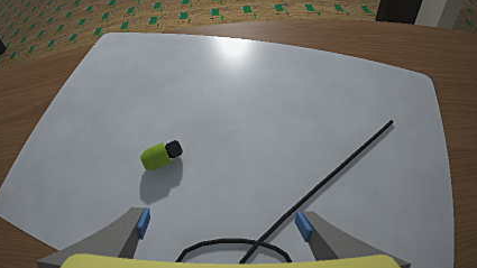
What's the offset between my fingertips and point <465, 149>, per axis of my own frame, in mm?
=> 282 millimeters right, then 5 millimeters up, then 103 millimeters forward.
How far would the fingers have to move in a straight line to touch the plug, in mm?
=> 136 millimeters.
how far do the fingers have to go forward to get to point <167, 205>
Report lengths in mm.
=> 108 millimeters.
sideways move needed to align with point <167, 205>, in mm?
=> 44 millimeters left.
